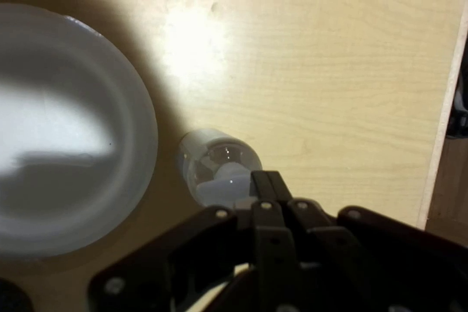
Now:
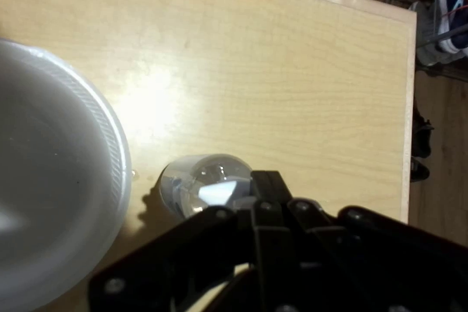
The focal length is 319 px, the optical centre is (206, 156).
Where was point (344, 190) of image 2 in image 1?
[367, 158]
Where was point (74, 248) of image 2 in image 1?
[108, 201]
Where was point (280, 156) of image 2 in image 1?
[302, 123]
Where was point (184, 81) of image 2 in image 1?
[210, 46]
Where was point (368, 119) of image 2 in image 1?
[403, 85]
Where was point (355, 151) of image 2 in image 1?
[385, 119]
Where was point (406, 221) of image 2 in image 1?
[430, 190]
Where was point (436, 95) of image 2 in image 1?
out of view
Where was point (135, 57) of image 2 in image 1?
[161, 22]
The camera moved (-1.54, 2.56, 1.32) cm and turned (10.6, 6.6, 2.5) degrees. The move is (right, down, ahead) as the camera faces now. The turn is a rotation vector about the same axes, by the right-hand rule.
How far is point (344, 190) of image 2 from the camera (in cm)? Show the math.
Match in image 1: (367, 158)
Lens distortion: small
Corrected for the turn = (367, 158) rotated by (-10.6, -6.6, -2.5) degrees = (327, 210)
Disparity in y = 210 − 190 = 20 px
Pixels from centre = 210 − 156 = 54 px
Depth = (focal length × move down − pixels from centre × move ahead) / disparity = (319 × 2.56 − 54 × 1.32) / 20 = (816.64 − 71.28) / 20 = 745.36 / 20 = 37.3 cm
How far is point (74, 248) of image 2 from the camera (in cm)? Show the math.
Match in image 1: (108, 201)
Lens distortion: small
Corrected for the turn = (108, 201) rotated by (-10.6, -6.6, -2.5) degrees = (64, 273)
Disparity in y = 273 − 248 = 25 px
Pixels from centre = 273 − 156 = 117 px
Depth = (focal length × move down − pixels from centre × move ahead) / disparity = (319 × 2.56 − 117 × 1.32) / 25 = (816.64 − 154.44) / 25 = 662.2 / 25 = 26.5 cm
